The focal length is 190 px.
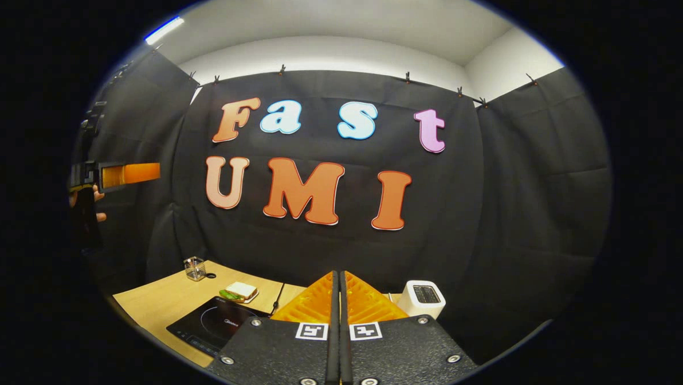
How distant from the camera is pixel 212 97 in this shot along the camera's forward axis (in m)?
0.772

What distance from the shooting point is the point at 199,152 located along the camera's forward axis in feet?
2.439

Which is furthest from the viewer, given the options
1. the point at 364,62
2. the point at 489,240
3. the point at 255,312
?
the point at 364,62

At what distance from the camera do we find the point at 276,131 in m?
0.782

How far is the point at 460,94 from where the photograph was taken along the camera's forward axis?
0.876 metres

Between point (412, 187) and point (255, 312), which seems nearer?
point (255, 312)

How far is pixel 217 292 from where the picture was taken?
18.25 inches

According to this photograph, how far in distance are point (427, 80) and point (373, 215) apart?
120.9 centimetres

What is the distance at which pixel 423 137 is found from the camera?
32.21 inches

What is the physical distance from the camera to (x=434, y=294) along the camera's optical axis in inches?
18.24

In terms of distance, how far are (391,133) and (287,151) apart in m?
0.493

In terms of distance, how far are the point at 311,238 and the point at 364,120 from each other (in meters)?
0.669

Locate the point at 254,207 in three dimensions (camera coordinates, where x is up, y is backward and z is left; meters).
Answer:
(-0.080, -0.764, 0.394)

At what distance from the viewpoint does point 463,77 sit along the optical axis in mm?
1038

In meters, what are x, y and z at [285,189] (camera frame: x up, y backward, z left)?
(0.014, -0.770, 0.245)

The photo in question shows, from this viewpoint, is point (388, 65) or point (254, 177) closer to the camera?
point (254, 177)

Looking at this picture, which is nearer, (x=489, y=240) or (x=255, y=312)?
(x=255, y=312)

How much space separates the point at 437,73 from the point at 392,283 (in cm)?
171.0

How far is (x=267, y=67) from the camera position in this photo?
97.1cm

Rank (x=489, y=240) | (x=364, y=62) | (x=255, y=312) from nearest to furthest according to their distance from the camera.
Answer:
(x=255, y=312)
(x=489, y=240)
(x=364, y=62)

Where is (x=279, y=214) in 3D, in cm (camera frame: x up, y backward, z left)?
(-10.9, -76.6, 27.3)

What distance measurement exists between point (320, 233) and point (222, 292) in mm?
500

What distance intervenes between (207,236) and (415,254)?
105.6 centimetres
